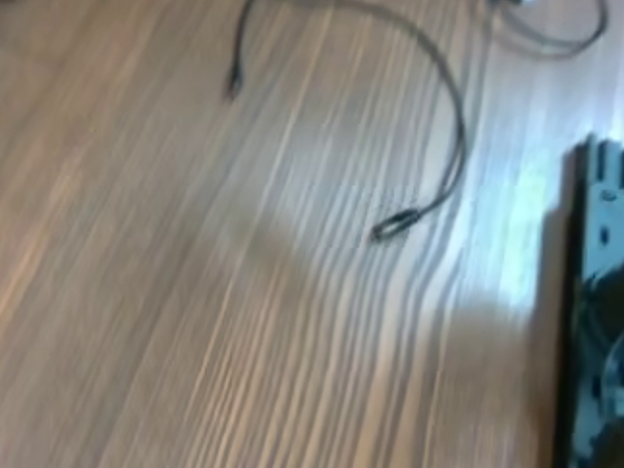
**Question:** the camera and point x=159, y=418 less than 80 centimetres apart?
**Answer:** yes

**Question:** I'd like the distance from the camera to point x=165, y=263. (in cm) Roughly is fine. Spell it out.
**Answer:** forty-one centimetres

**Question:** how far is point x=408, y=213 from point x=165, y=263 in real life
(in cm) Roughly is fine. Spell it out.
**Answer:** eighteen centimetres

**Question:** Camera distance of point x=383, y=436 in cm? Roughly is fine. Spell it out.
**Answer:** thirty-nine centimetres

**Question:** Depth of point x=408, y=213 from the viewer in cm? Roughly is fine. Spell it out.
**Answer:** forty-six centimetres

